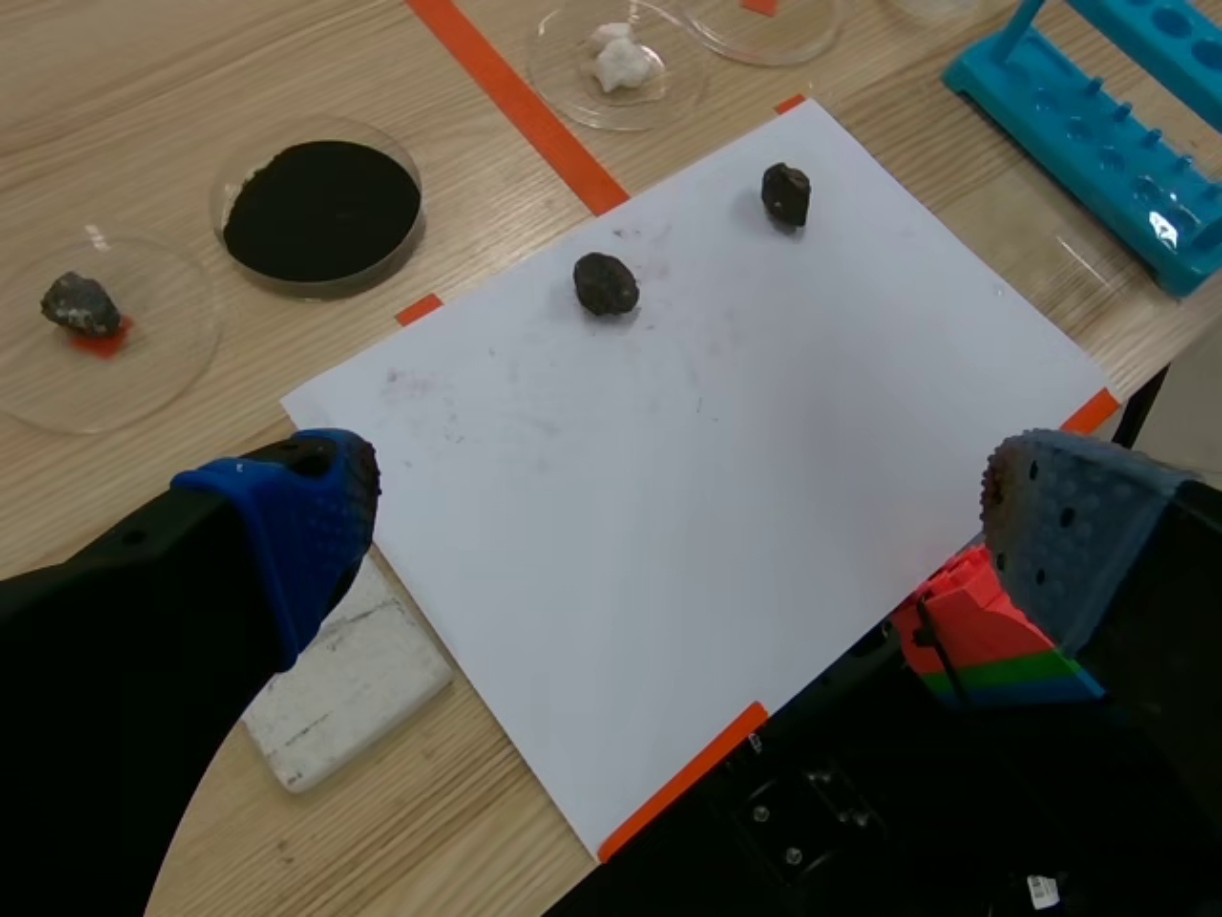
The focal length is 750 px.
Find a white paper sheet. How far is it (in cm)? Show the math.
Pixel: (726, 440)
Opposite edges: (577, 229), (861, 634)
Span in the image = √((861 − 577)² + (634 − 229)²) = 495 px
Actual span ≈ 21.2 cm
Distance = focal length × actual span / span in the image = 750 × 21.2 / 495 = 32.1 cm
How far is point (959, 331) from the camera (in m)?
0.341
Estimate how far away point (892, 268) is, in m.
0.350
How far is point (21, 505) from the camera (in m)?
0.273
